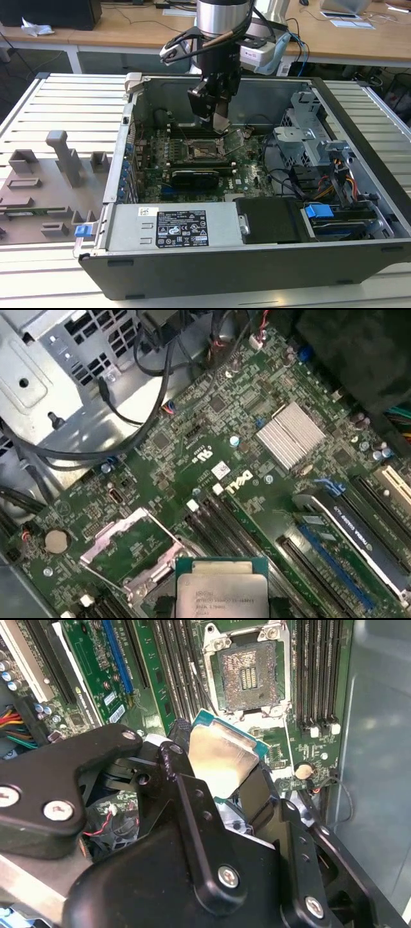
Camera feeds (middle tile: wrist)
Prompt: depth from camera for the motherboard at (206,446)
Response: 28 cm.

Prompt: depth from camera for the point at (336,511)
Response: 21 cm.

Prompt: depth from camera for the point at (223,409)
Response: 28 cm.

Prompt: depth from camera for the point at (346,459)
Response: 28 cm.

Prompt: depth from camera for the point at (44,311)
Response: 21 cm.

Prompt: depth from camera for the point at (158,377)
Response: 30 cm.

